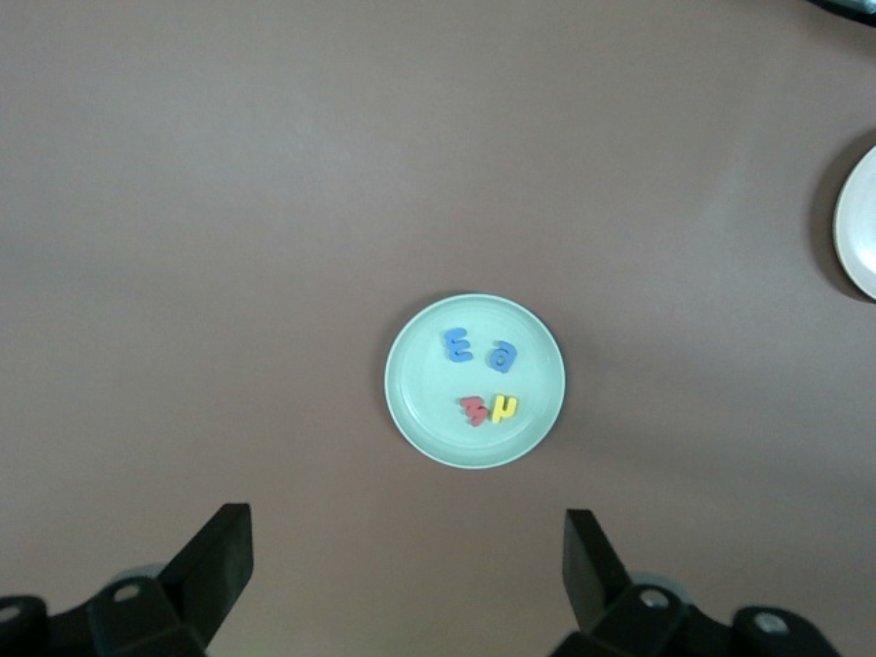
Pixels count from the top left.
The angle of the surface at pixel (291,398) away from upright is 90°.
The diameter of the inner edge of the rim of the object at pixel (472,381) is 19.0 centimeters.
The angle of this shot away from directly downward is 9°.
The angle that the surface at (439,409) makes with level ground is 2°.
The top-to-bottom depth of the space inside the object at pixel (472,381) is 2.2 centimeters.
